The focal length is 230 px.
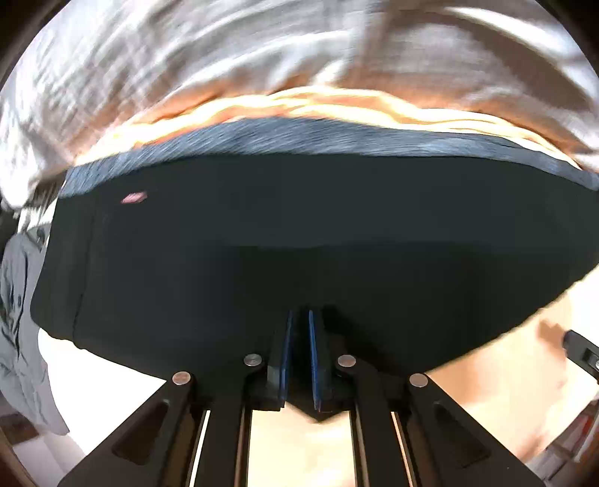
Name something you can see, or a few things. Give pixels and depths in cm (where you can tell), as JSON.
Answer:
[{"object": "rumpled grey-white cloth", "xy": [187, 56]}, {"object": "orange fabric strip", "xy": [300, 105], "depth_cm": 16.1}, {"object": "dark navy knit pants", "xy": [262, 244], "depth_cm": 13.9}]

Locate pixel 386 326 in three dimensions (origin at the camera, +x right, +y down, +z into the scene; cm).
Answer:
(4.9, 4.2, 11.9)

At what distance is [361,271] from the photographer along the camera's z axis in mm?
130

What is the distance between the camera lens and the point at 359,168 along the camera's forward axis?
0.491 ft

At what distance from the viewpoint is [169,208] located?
15.6cm

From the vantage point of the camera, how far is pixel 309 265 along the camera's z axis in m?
0.134

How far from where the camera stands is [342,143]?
6.04 inches

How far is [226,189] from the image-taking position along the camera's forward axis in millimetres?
155

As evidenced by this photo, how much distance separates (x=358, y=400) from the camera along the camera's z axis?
0.058 m

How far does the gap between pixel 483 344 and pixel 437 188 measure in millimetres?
115

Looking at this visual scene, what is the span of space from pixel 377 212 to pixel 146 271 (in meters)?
0.165

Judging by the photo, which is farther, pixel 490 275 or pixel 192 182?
pixel 192 182

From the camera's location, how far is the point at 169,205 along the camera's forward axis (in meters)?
0.157

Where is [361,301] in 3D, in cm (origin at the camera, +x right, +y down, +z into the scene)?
(3.5, 2.8, 12.6)

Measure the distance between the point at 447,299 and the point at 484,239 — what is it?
58 millimetres

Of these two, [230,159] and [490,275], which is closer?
[490,275]
